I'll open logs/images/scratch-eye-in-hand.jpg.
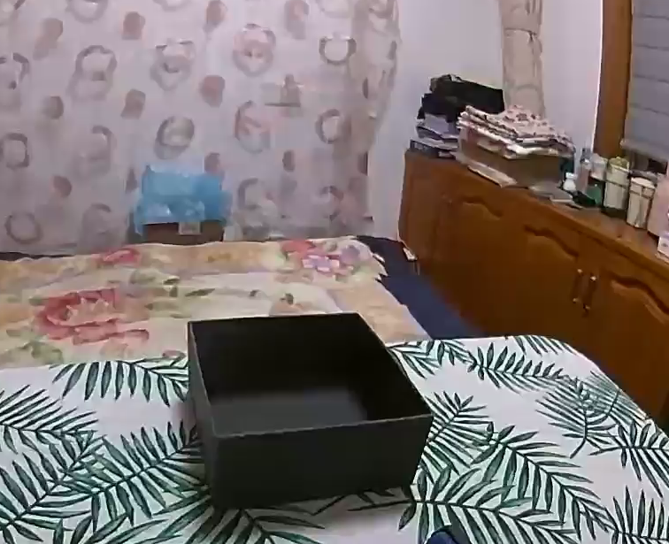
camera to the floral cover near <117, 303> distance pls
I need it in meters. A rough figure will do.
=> 1.2
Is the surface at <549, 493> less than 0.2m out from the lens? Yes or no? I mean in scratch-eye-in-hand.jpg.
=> no
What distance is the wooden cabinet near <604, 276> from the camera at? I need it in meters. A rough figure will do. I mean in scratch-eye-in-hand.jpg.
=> 1.4
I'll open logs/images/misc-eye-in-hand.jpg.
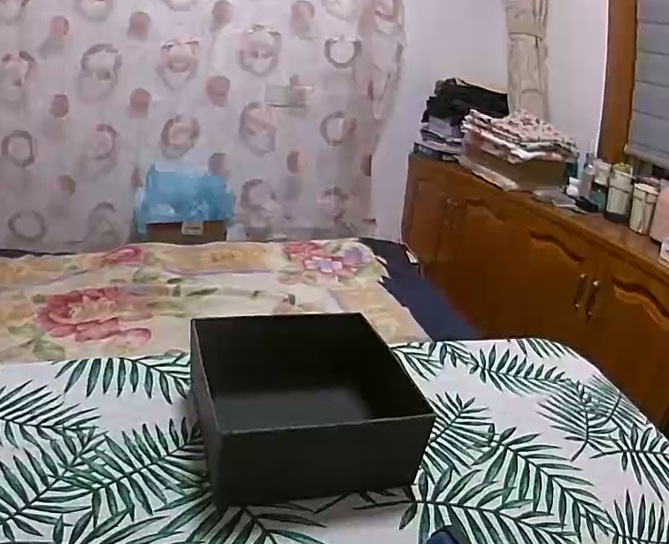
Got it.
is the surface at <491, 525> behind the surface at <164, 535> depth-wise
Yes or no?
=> yes
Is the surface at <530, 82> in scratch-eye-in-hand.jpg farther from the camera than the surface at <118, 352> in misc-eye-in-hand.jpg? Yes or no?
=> yes
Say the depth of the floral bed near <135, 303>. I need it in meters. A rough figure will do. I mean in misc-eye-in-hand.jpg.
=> 1.2
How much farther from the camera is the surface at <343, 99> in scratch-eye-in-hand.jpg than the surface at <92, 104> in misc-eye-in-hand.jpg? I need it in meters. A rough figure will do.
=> 0.3
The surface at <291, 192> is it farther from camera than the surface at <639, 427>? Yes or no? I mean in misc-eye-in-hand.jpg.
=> yes
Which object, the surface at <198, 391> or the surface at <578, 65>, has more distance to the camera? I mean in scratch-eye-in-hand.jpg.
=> surface at <578, 65>
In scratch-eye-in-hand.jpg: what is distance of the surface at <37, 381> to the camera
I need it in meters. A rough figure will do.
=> 0.4
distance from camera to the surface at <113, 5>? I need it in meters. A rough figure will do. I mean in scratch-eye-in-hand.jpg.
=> 1.8
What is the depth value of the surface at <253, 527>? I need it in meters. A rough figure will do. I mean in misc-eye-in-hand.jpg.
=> 0.3
